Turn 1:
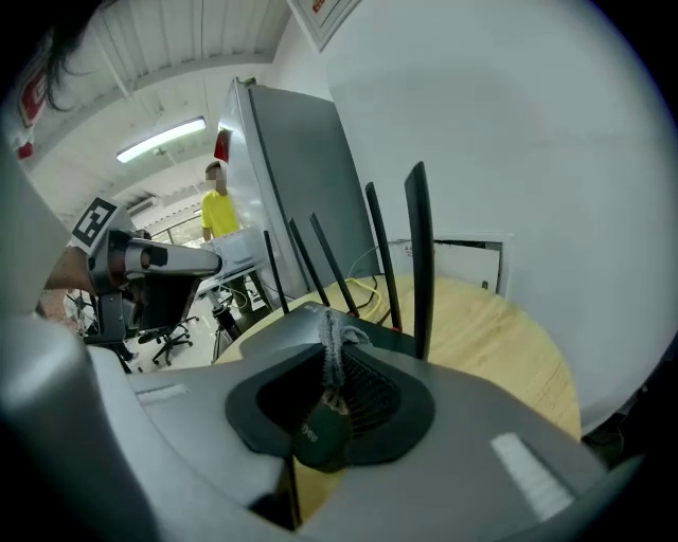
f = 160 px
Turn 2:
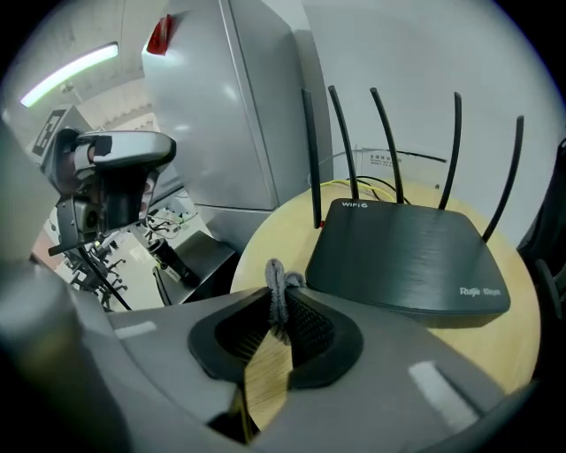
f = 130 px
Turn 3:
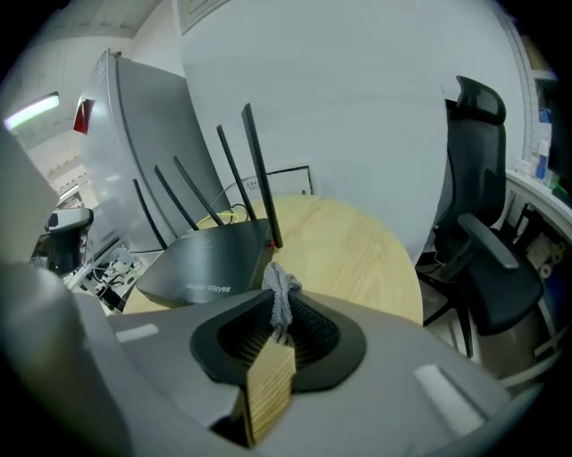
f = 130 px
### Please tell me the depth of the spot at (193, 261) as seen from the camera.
18 cm

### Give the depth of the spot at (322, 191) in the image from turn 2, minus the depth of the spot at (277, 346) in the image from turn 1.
12 cm

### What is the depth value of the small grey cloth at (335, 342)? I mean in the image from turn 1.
10 cm

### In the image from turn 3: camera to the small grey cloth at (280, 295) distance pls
10 cm

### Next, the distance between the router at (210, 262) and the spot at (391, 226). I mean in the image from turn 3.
59 cm

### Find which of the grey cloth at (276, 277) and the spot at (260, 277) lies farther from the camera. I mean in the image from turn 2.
The spot at (260, 277)

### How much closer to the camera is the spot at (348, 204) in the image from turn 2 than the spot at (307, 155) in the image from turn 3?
21 cm

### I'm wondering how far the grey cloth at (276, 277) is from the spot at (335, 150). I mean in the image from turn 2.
52 cm

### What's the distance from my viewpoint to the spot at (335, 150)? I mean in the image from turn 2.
45 cm

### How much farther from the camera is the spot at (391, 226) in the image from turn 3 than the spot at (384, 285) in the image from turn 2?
35 cm

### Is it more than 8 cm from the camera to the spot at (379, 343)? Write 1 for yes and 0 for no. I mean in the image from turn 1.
1

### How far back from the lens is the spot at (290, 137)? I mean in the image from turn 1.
46 cm

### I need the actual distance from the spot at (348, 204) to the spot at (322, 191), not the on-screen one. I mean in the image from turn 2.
16 cm

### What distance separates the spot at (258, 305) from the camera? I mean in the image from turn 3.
8 cm

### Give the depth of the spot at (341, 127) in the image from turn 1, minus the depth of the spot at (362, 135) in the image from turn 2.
26 cm

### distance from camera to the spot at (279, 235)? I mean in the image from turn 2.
24 cm

